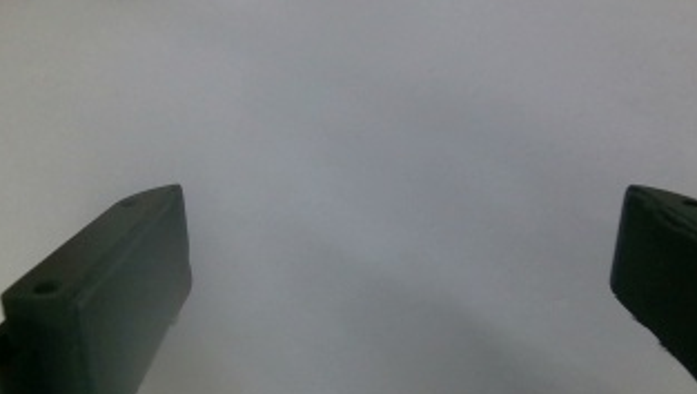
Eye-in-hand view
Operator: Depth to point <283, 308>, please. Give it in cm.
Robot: 13.9 centimeters
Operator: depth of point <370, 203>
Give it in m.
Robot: 0.156 meters
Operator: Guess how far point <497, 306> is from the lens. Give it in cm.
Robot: 13.7 centimeters
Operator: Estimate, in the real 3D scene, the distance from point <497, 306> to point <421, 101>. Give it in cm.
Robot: 7.9 centimeters
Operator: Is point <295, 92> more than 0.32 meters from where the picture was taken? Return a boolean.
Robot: false
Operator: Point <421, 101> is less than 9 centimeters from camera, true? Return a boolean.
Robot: false
